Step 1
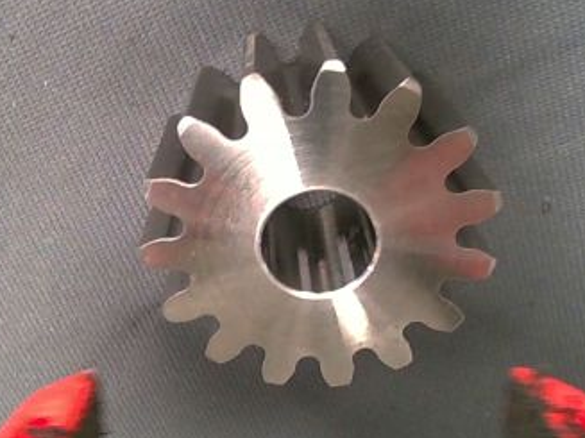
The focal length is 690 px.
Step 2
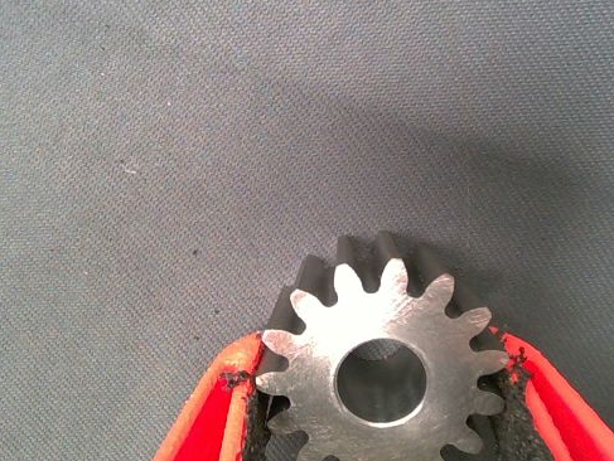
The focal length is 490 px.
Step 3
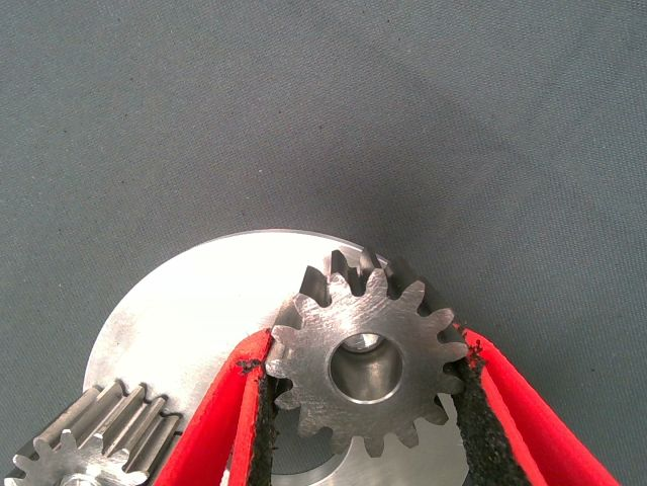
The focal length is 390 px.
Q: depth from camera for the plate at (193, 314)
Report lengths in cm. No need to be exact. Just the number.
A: 12
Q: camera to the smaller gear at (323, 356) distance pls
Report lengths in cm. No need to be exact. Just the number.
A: 8
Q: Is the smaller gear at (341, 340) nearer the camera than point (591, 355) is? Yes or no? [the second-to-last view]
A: yes
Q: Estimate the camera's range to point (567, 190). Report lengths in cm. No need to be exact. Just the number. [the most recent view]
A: 12
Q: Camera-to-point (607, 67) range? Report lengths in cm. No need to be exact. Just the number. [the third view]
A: 12
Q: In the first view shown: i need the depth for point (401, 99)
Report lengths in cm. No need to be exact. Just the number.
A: 9
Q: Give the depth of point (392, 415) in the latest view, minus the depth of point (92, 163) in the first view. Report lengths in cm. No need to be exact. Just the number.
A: -4
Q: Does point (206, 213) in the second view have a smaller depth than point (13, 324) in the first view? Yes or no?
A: yes
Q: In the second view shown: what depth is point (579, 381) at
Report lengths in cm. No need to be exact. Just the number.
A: 10
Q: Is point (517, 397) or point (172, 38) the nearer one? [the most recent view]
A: point (517, 397)
